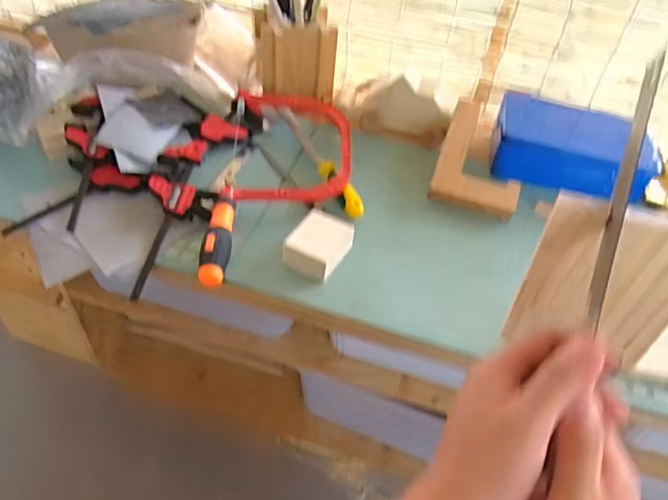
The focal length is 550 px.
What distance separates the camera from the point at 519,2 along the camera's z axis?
69.9 cm

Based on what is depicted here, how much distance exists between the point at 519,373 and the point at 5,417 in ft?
3.60

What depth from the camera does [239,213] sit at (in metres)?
0.62

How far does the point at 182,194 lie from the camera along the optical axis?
24.02 inches

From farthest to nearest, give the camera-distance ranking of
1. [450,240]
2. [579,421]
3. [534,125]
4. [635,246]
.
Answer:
[534,125] > [450,240] > [635,246] > [579,421]

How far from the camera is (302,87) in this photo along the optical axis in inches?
29.97

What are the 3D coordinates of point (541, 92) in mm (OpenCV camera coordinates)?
(284, -215, 764)

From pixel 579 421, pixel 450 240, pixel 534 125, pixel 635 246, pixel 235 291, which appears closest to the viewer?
pixel 579 421

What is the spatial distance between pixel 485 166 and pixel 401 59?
8.08 inches

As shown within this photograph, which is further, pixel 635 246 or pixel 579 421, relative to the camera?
pixel 635 246

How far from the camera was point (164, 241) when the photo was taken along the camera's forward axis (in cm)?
58.3

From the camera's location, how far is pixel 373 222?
621 millimetres

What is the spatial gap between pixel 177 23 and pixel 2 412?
0.84 m

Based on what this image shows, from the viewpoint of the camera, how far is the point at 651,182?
694mm

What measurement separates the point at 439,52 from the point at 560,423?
616mm

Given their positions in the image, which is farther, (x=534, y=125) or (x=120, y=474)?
(x=120, y=474)

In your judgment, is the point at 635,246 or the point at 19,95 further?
the point at 19,95

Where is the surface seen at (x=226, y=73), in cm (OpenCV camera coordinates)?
(-15.7, -25.7, 81.3)

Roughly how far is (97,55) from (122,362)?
0.60 m

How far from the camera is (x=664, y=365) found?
50.4 cm

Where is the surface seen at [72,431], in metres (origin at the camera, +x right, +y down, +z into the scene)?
(-0.487, 0.339, 1.017)

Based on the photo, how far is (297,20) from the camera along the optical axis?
717 millimetres

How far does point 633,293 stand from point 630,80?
1.526 ft
